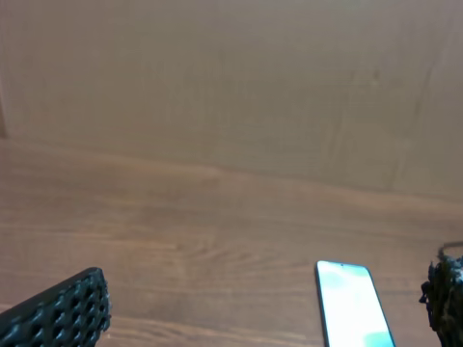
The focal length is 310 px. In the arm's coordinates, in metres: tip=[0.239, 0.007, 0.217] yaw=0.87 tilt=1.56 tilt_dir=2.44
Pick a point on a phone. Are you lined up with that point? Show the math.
Phone: pixel (356, 328)
Where the gripper would land if it went straight down: below the image
Offset right in the image ≈ 0.148 m
Offset up in the image ≈ 0.167 m
Image right, in the arm's axes = (cos(yaw), sin(yaw)) = (cos(0.87), sin(0.87)) = (0.645, 0.764)
Image up, in the arm's axes = (-sin(yaw), cos(yaw)) = (-0.764, 0.645)
Move = offset right · image right + offset up · image up = 0.148 · (0.645, 0.764) + 0.167 · (-0.764, 0.645) = (-0.032, 0.221) m
Goal = tip + move = (0.239, 0.007) + (-0.032, 0.221) = (0.207, 0.228) m
Length of the move = √((-0.032)² + 0.221²) = 0.223 m
Lined up (within 0.02 m)? 0.223 ≥ 0.02, so no
